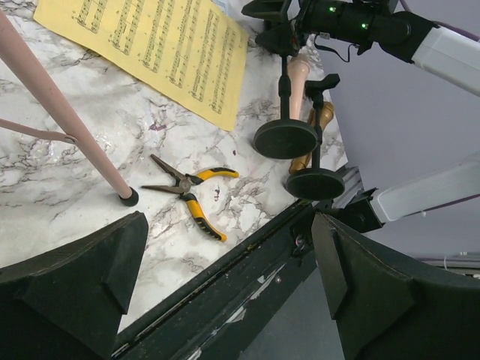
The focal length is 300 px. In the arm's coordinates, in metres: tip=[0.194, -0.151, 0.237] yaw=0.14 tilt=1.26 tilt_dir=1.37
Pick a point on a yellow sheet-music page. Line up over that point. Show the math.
Yellow sheet-music page: at (182, 46)
Going straight down, the gripper lands at: (75, 238)
Error right in the picture ≈ 0.108 m
Error up in the picture ≈ 0.287 m
Picture right, in the arm's axes = (cos(yaw), sin(yaw)) = (cos(0.14), sin(0.14)) = (0.990, 0.140)
Picture up, in the arm's axes = (-sin(yaw), cos(yaw)) = (-0.140, 0.990)
Move = error right * picture right + error up * picture up = 0.108 * (0.990, 0.140) + 0.287 * (-0.140, 0.990) = (0.067, 0.299) m
Goal = tip + move = (0.194, -0.151) + (0.067, 0.299) = (0.261, 0.148) m
Length of the move = sqrt(0.067^2 + 0.299^2) = 0.306 m
Lined up to begin with (within 0.02 m)? 0.306 >= 0.02, so no
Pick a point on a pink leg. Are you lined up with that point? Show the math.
Pink leg: at (17, 55)
Going straight down, the gripper lands at: (75, 238)
Error right in the picture ≈ -0.091 m
Error up in the picture ≈ 0.074 m
Picture right, in the arm's axes = (cos(yaw), sin(yaw)) = (cos(0.14), sin(0.14)) = (0.990, 0.140)
Picture up, in the arm's axes = (-sin(yaw), cos(yaw)) = (-0.140, 0.990)
Move = error right * picture right + error up * picture up = -0.091 * (0.990, 0.140) + 0.074 * (-0.140, 0.990) = (-0.100, 0.061) m
Goal = tip + move = (0.194, -0.151) + (-0.100, 0.061) = (0.094, -0.090) m
Length of the move = sqrt((-0.100)^2 + 0.061^2) = 0.117 m
Lined up (within 0.02 m)? 0.117 >= 0.02, so no
